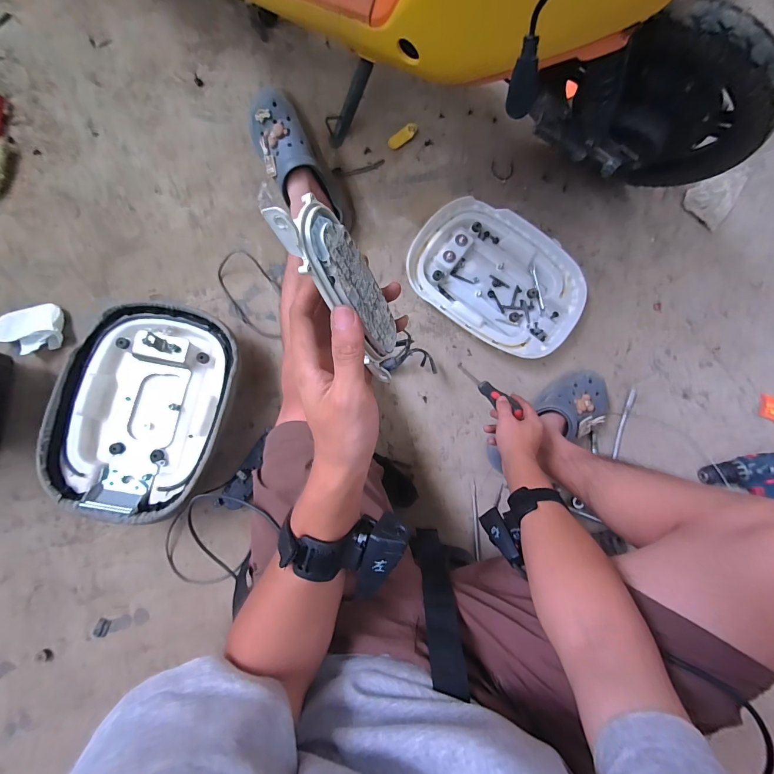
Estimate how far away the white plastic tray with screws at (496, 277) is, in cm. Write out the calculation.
Endpoints: (421, 228), (573, 329)
Actual size ≈ 38.0 cm
Apparent size = √((573 - 421)² + (329 - 228)²) = 182 px
Focal length ≈ 370 px
Depth = focal length · actual size / apparent size = 370 · 38.0 / 182 = 77.3 cm
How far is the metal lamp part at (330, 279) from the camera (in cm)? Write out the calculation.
Endpoints: (274, 206), (388, 381)
Actual size ≈ 14.6 cm
Apparent size = √((388 - 274)² + (381 - 206)²) = 209 px
Depth = focal length · actual size / apparent size = 370 · 14.6 / 209 = 25.8 cm
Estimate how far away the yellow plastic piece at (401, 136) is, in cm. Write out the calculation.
Endpoints: (388, 147), (417, 125)
Actual size ≈ 7.9 cm
Apparent size = √((417 - 388)² + (147 - 125)²) = 36 px
Depth = focal length · actual size / apparent size = 370 · 7.9 / 36 = 81.2 cm
